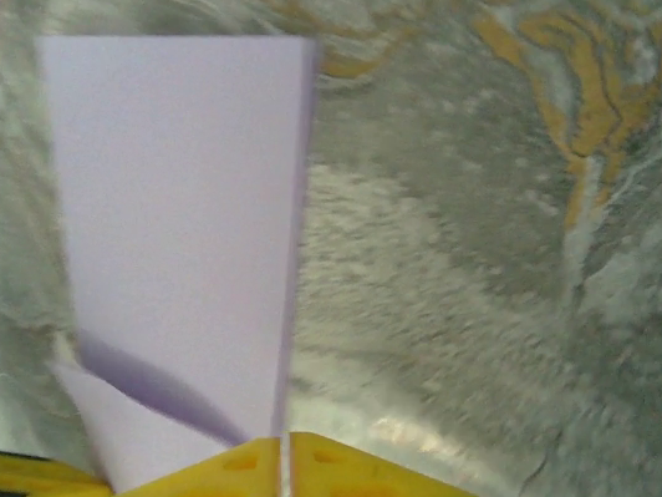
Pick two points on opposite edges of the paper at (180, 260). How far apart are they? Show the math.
True size ~ 12.6 cm
Endpoints: (178, 37), (182, 460)
Apparent size = sqrt((182 - 178)**2 + (460 - 37)**2) = 423 px
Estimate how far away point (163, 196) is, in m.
0.134
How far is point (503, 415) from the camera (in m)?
0.086
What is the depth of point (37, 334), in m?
0.215
